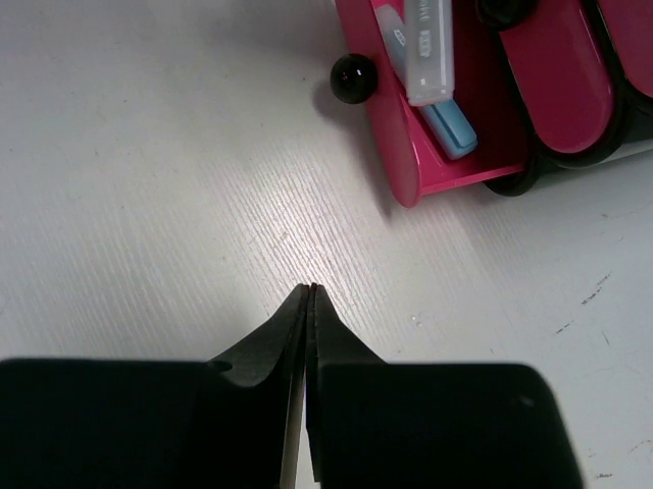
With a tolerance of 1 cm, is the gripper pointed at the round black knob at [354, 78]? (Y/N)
N.
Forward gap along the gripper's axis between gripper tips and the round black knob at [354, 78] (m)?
0.157 m.
